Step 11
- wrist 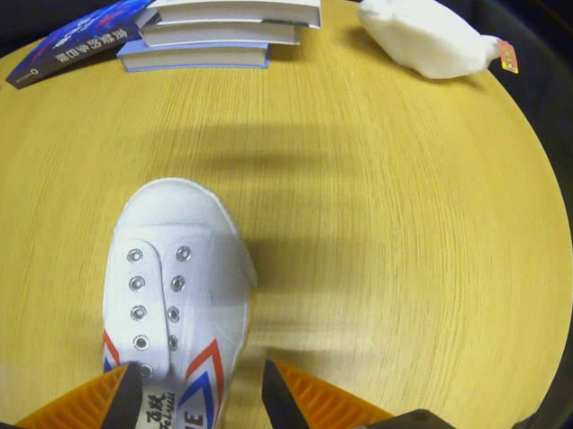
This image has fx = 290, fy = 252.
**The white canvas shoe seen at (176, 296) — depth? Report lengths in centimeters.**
13.5

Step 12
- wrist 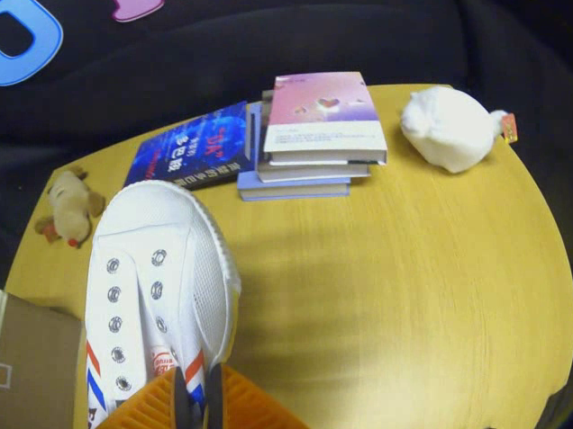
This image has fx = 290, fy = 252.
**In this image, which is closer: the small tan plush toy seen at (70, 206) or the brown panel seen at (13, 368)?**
brown panel

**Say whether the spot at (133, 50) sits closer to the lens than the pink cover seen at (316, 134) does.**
nope

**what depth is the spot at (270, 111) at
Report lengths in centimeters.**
47.4

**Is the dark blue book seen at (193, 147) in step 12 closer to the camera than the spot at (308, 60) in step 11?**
nope

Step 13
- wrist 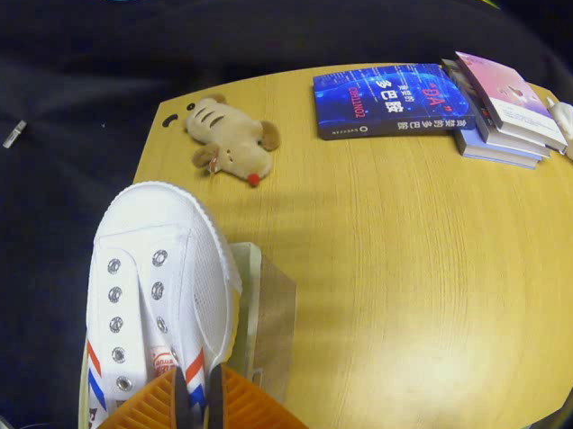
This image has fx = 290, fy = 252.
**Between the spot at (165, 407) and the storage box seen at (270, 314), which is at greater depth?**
storage box seen at (270, 314)

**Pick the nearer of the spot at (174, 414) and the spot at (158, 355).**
spot at (174, 414)

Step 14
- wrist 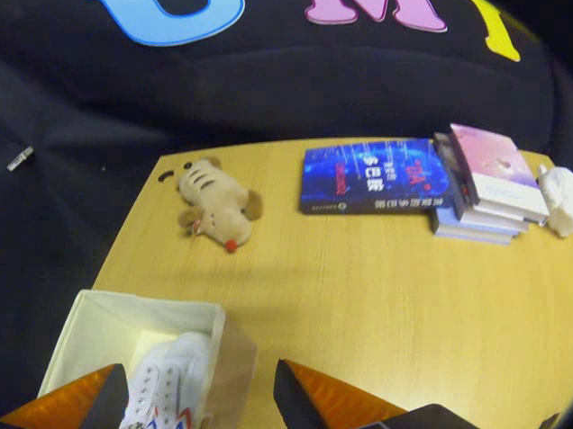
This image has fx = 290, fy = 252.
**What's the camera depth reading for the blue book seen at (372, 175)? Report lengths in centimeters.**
51.8

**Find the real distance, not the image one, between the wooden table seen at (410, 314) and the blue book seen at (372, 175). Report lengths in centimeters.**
27.4

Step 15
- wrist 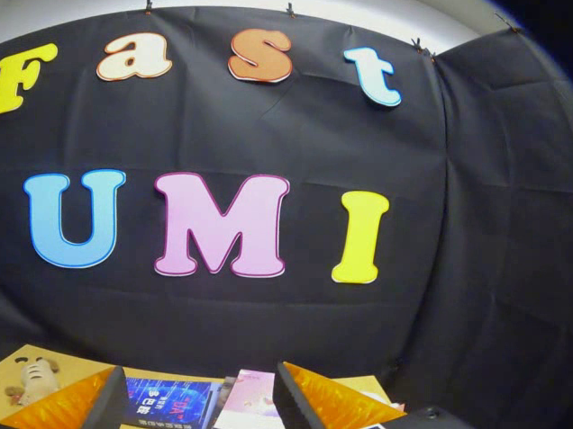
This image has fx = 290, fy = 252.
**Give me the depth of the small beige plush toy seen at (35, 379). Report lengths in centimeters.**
39.1

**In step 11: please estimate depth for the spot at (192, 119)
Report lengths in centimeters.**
24.0

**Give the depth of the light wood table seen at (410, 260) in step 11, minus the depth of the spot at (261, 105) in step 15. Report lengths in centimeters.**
-58.5

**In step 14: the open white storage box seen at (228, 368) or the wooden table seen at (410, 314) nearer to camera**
open white storage box

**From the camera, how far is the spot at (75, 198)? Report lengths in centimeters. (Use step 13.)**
79.2

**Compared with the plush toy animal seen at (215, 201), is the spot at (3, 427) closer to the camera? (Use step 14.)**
yep

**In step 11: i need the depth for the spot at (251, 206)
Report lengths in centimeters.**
20.7

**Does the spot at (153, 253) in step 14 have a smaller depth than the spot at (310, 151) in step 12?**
nope

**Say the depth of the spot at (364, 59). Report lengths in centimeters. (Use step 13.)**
61.5

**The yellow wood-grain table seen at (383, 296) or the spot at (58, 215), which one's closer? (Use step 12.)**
yellow wood-grain table seen at (383, 296)

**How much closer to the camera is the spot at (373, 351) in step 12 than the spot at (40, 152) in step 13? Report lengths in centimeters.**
39.2

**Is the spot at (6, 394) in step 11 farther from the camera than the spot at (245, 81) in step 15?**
nope

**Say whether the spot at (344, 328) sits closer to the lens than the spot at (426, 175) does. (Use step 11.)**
yep

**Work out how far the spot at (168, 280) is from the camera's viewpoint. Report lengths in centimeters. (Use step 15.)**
73.1

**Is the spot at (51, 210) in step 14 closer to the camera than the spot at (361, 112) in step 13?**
nope

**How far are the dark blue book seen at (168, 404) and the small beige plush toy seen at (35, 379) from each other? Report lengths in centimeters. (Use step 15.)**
35.2

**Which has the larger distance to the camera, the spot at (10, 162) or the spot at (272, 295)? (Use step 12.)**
spot at (10, 162)

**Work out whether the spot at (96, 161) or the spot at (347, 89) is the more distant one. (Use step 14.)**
spot at (96, 161)

